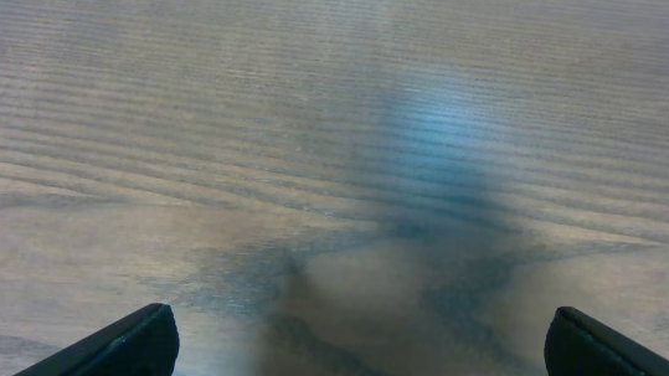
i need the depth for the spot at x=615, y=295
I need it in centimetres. Roughly 16.8 cm.
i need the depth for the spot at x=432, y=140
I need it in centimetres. Roughly 20.1 cm.
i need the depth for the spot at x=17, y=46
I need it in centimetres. Roughly 23.2 cm.
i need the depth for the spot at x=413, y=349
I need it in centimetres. Roughly 16.2 cm.
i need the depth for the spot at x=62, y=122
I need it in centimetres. Roughly 21.0 cm.
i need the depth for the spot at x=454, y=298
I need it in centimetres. Roughly 16.9 cm.
